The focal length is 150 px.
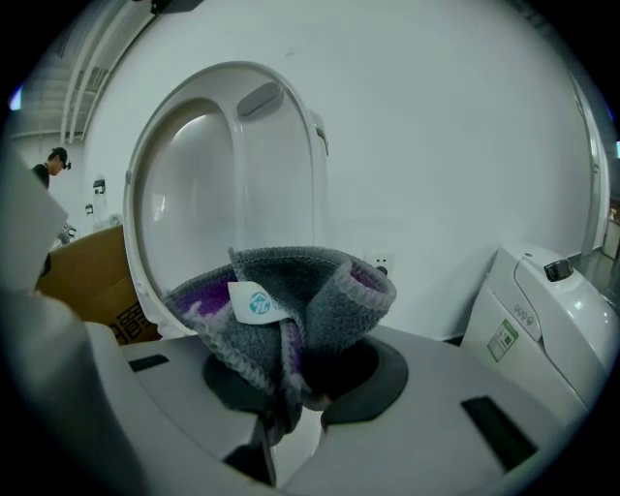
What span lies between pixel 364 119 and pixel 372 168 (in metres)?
0.114

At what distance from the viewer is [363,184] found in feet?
0.976

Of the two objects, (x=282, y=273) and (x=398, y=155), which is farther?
(x=398, y=155)

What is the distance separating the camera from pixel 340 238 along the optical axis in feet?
1.117

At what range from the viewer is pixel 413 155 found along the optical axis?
0.848 ft

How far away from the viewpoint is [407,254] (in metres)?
0.329

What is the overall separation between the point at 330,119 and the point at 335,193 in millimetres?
169

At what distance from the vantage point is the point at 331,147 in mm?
282

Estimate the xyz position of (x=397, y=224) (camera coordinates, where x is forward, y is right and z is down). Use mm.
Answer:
(312, 206, -49)

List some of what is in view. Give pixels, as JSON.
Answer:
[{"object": "grey-purple cloth", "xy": [281, 310]}]

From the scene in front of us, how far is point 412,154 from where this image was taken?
0.847 feet

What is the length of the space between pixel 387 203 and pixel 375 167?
87mm

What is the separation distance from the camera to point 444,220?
28.5cm

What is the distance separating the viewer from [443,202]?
274 millimetres

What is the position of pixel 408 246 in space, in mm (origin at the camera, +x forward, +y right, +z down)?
(323, 244, 4)

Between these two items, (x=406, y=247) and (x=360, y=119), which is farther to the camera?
(x=406, y=247)

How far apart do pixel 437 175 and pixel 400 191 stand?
0.350 feet
